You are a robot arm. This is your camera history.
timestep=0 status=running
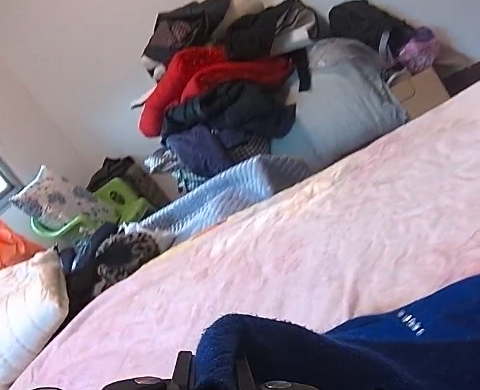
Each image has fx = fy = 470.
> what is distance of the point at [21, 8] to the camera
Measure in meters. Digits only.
2.67
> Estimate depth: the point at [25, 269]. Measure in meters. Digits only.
1.01
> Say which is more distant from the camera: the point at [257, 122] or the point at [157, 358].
point at [257, 122]
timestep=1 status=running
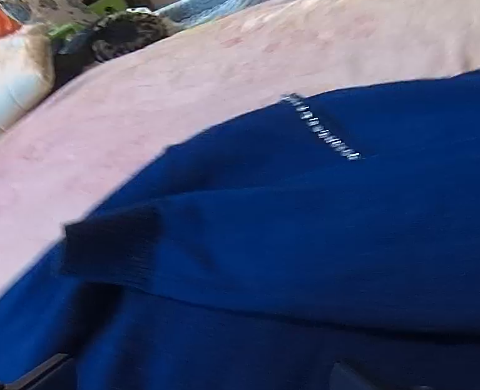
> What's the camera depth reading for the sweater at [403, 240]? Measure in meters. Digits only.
0.19
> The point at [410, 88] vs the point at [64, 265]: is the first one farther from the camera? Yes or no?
yes
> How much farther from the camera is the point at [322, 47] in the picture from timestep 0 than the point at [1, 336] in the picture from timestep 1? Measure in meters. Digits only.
1.62
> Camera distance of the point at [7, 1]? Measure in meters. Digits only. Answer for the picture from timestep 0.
2.67
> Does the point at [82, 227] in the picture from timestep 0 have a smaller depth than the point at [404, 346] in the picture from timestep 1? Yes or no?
no
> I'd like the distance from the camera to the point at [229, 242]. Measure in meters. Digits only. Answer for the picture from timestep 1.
0.24
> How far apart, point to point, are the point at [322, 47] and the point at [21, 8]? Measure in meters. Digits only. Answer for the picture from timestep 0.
2.02
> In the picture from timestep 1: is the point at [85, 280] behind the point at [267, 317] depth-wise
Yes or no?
yes
